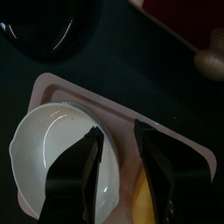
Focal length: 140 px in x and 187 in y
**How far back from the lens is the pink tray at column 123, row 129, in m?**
0.173

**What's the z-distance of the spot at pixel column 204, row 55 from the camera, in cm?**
9.5

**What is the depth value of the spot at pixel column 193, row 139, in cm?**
16.8

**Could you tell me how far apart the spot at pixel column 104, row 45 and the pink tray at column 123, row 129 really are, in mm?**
80

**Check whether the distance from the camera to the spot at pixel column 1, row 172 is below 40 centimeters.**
Yes.

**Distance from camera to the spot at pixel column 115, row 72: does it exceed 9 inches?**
No.

